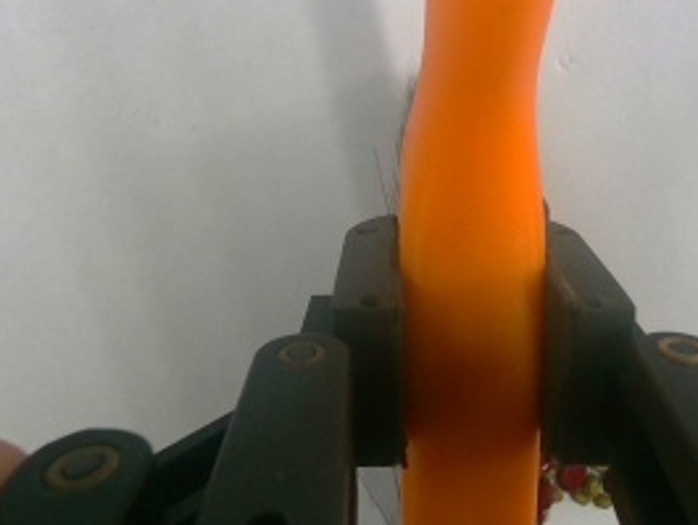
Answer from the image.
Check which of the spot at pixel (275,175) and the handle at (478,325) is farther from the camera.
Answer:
The spot at pixel (275,175)
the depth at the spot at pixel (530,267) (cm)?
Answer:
About 7.7 centimeters
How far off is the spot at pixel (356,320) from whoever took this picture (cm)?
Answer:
About 7.2 centimeters
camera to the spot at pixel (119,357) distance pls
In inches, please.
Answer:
About 6.6 inches
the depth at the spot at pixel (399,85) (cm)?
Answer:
About 14.5 centimeters
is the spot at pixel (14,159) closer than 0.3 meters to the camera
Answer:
Yep
